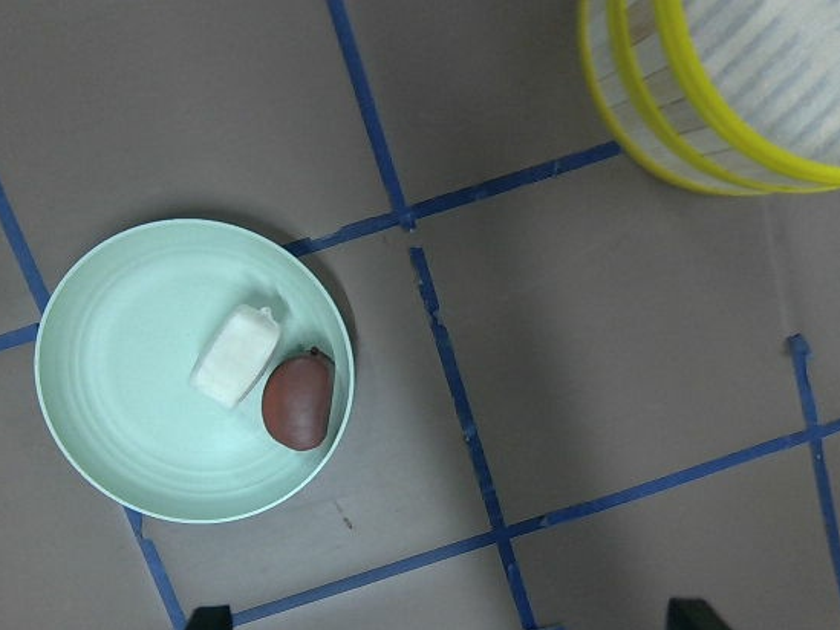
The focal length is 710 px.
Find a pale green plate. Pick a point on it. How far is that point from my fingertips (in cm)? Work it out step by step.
Where the fingertips would meet: at (444, 622), depth ≈ 16.0 cm
Pale green plate: at (132, 315), depth ≈ 46.2 cm
Forward = object depth − fingertip depth = 46.2 − 16.0 = 30.2 cm
Right of the fingertips ≈ -18.0 cm
Down from the fingertips ≈ -9.2 cm
Total distance = √(forward² + right² + down²) = √(30.2² + (-18.0)² + (-9.2)²) = 36.3 cm
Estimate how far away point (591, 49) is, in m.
0.433
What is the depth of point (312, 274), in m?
0.452
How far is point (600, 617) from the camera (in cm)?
53.5
